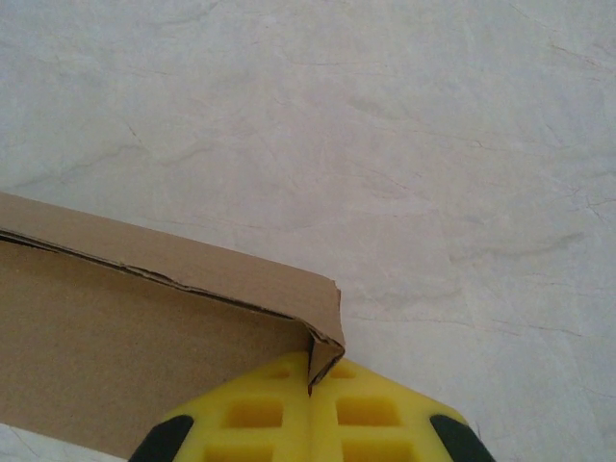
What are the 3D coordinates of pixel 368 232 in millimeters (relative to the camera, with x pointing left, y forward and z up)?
(-47, 276, 0)

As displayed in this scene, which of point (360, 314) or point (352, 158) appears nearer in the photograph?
point (360, 314)

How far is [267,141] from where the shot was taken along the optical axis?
0.299 m

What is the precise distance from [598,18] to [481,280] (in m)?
0.243

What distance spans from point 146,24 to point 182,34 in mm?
36

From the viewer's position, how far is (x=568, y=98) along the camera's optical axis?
292mm

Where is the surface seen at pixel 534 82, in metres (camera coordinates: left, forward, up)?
(-0.183, 0.297, 0.119)

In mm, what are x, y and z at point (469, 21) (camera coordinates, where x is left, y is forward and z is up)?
(-139, 315, 177)

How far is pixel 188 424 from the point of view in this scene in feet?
0.203

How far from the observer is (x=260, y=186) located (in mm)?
290

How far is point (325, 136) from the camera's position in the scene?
297 millimetres

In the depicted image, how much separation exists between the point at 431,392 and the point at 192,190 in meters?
0.224

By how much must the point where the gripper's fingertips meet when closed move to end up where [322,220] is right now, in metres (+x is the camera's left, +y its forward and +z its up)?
(-0.013, 0.187, 0.043)

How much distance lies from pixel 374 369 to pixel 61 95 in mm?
338

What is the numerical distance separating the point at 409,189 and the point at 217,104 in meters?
0.169

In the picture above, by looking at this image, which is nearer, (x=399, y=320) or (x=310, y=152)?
(x=399, y=320)

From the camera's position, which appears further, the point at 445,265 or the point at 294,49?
the point at 294,49

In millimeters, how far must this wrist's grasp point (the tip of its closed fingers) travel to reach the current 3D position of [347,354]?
172

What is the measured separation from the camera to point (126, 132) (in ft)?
1.014

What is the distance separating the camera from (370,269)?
26.9 cm

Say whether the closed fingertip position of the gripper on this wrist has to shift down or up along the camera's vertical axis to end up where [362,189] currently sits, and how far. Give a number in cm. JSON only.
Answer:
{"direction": "up", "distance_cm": 6.7}

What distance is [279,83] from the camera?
0.311m

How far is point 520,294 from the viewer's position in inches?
10.16

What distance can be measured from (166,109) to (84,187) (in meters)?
0.091

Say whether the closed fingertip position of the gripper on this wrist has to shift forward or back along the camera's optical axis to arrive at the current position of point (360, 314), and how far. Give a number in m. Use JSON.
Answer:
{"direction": "forward", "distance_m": 0.169}
